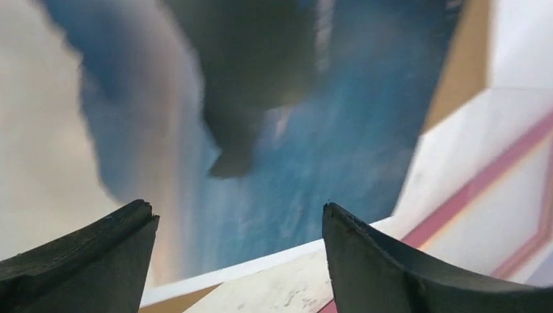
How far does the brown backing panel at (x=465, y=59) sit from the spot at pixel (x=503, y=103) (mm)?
115 millimeters
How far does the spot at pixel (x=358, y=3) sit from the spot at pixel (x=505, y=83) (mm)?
240 millimeters
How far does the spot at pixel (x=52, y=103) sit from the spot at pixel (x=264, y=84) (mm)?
127 millimeters
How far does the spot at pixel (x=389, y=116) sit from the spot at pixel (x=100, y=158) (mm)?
235 millimeters
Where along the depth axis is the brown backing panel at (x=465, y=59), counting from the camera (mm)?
332 millimeters
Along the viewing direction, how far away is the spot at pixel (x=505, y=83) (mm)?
393 millimeters
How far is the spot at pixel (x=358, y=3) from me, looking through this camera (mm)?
246 millimeters
